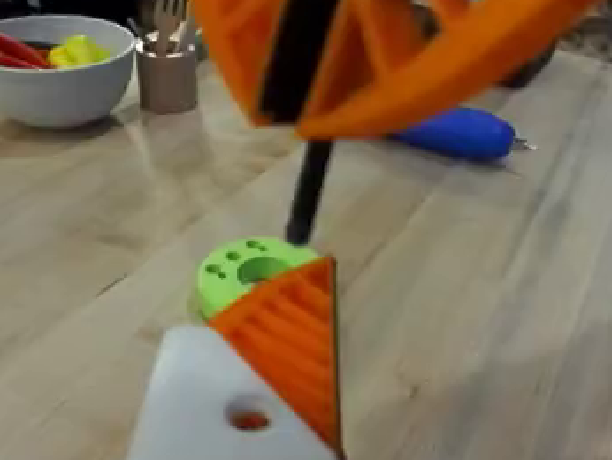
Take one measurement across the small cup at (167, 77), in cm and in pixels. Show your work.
True size ≈ 5.6 cm
Edge pixels: (167, 55), (167, 112)
Size in the image = 112 - 55 = 57 px
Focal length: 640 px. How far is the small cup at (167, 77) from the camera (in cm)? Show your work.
Distance = focal length · true size / size in the image = 640 · 5.6 / 57 = 62.9 cm
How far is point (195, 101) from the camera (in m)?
0.668
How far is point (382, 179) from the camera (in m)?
0.577
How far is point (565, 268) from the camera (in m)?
0.491
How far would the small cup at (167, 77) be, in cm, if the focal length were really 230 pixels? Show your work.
Distance = focal length · true size / size in the image = 230 · 5.6 / 57 = 22.6 cm
